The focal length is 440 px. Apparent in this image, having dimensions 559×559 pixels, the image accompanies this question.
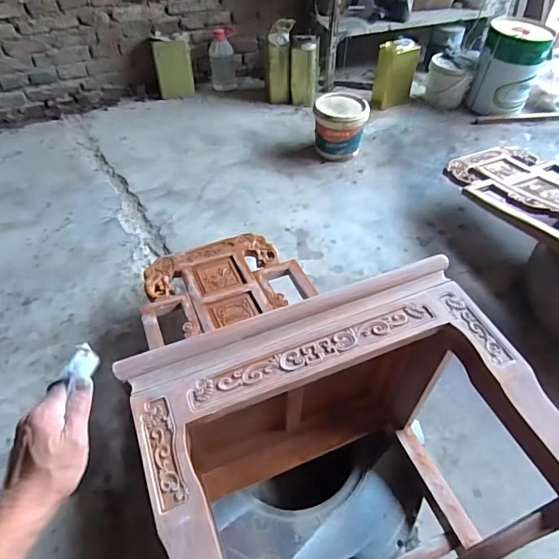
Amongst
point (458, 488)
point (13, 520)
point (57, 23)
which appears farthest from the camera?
point (57, 23)

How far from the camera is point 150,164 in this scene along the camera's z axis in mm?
1652

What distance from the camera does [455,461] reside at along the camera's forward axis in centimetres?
97.9

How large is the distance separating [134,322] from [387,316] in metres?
0.849

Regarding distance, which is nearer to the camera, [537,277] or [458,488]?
[458,488]

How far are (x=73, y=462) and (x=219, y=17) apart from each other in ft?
6.539

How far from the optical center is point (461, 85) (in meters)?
1.855

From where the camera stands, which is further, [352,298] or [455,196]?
[455,196]

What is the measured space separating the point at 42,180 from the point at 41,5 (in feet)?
2.269

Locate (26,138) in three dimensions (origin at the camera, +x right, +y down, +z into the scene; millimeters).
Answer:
(-1015, -567, 1768)

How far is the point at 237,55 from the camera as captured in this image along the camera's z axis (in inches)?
83.22

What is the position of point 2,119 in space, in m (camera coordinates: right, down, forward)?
(-1.174, -0.678, 1.870)

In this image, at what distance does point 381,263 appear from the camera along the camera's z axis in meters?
1.311

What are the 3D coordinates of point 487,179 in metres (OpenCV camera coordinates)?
(0.662, -0.319, 1.404)

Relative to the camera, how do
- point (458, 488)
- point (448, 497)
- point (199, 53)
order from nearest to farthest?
point (448, 497) < point (458, 488) < point (199, 53)

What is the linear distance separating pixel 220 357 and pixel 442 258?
32.6cm

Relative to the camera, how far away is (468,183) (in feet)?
4.572

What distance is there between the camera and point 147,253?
1381mm

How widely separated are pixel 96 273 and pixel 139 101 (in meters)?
1.009

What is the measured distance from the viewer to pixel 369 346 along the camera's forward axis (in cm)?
52.3

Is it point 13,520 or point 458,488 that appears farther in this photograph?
point 458,488

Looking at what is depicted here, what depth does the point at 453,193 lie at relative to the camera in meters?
1.568

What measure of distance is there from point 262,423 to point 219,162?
114.3 cm
